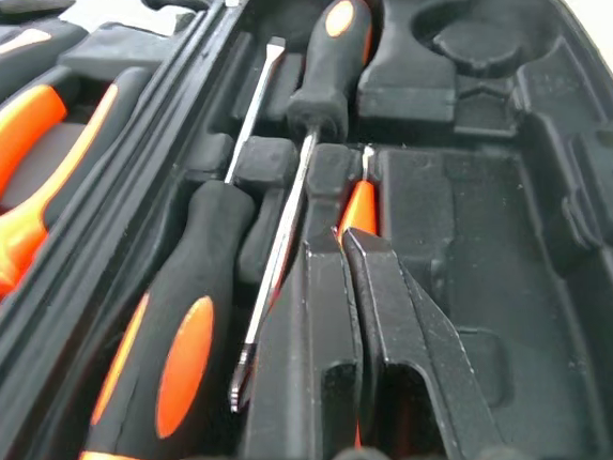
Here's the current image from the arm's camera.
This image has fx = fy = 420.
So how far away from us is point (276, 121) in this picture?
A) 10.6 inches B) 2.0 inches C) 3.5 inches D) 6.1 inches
D
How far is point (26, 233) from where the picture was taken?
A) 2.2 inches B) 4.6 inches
B
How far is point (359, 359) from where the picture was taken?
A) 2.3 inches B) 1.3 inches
A
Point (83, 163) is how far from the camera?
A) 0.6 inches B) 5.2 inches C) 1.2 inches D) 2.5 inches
B
